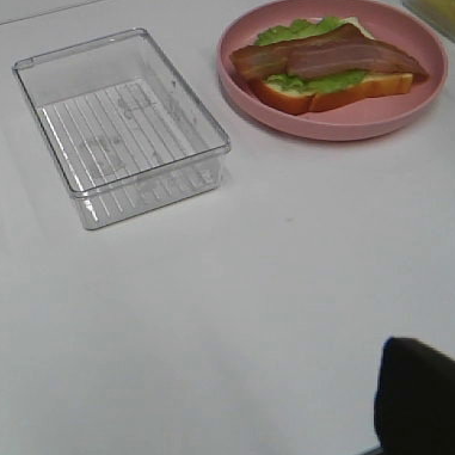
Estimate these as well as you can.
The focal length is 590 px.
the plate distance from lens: 537 millimetres
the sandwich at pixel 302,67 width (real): 144 millimetres
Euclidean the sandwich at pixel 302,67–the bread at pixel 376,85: 70 millimetres
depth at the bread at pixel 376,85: 542 millimetres
